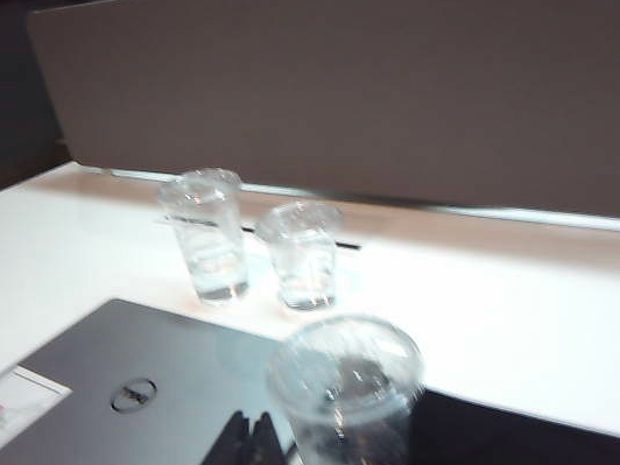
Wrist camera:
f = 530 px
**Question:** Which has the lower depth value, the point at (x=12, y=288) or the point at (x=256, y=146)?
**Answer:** The point at (x=12, y=288), I think.

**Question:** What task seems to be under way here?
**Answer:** The gripper seems to be picking up or moving a clear cup.

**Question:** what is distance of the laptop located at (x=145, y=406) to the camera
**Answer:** Somewhere near 46.6 cm.

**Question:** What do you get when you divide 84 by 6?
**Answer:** 84 divided by 6 is 14.

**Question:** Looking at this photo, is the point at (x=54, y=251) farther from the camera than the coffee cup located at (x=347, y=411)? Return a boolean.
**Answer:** True

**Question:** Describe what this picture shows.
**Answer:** Three clear cups and a closed grey Dell laptop are seen at a white table with a grey partition behind it, and dark gripper fingers show at the bottom edge.

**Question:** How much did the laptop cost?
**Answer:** I can't tell the laptop's price from a photo.

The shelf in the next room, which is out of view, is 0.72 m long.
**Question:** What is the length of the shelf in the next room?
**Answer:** The shelf in the next room is 0.72 m long.

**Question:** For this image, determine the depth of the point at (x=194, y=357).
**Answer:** Roughly 51.7 cm.

